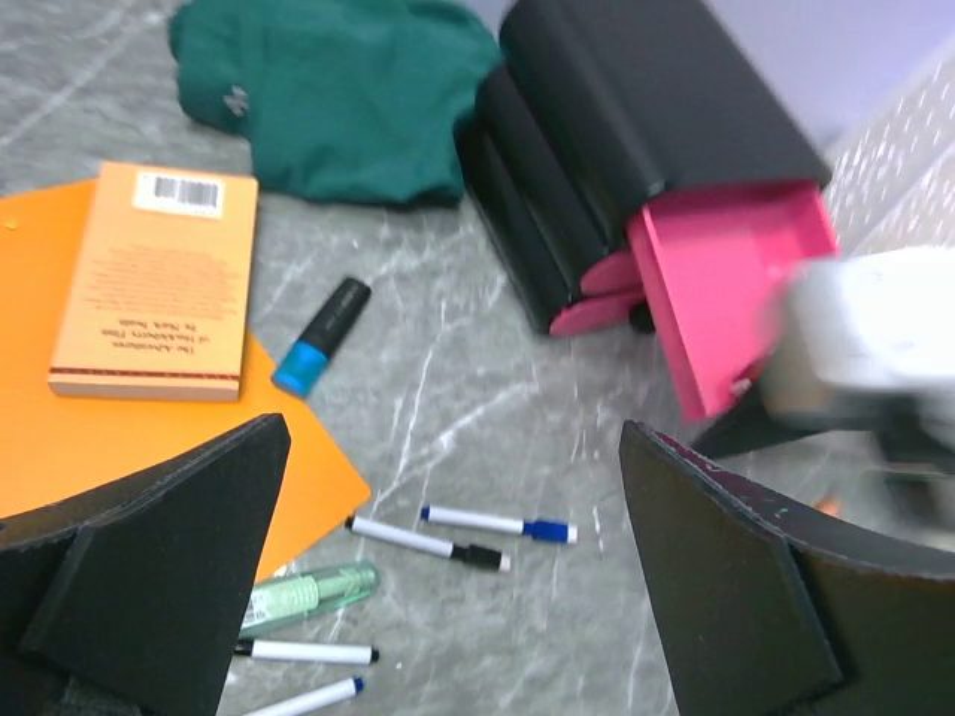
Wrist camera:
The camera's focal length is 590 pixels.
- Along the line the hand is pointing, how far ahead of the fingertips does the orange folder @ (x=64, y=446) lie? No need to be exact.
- 10 centimeters more.
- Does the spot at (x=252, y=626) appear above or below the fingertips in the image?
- The spot at (x=252, y=626) appears below the fingertips in the image.
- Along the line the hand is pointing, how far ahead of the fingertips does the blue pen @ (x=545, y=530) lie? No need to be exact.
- 9 centimeters more.
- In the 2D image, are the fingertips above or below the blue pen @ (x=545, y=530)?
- The fingertips appear above the blue pen @ (x=545, y=530) in the 2D image.
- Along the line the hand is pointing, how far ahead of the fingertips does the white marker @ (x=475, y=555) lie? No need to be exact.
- 6 centimeters more.
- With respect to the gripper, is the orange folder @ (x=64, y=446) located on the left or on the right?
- I'd say left.
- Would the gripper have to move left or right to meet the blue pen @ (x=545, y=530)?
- Right, that's it.
